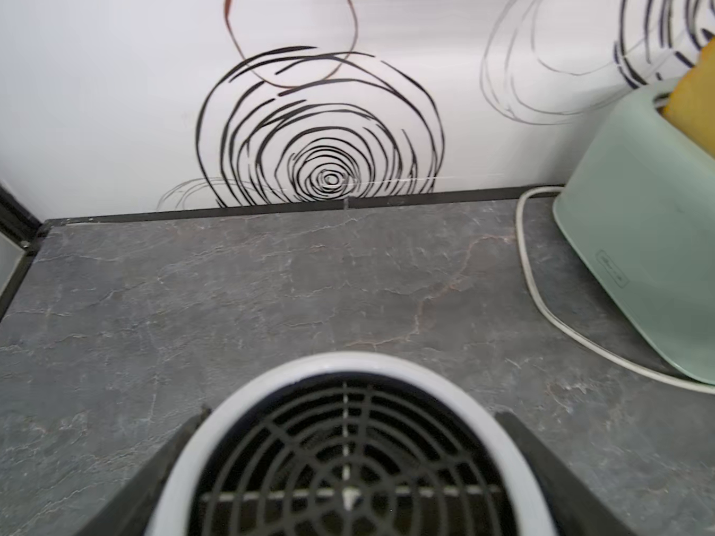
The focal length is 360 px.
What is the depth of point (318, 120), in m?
0.42
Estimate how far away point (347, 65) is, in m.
0.37
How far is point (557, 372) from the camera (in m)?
0.35
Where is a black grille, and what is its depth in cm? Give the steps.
Location: (349, 460)
Edge pixels: (210, 458), (489, 458)
Size in the image = 489 - 210 = 279 px
Actual size ≈ 5.4 cm
Depth = focal length * actual size / size in the image = 360 * 5.4 / 279 = 7.0 cm
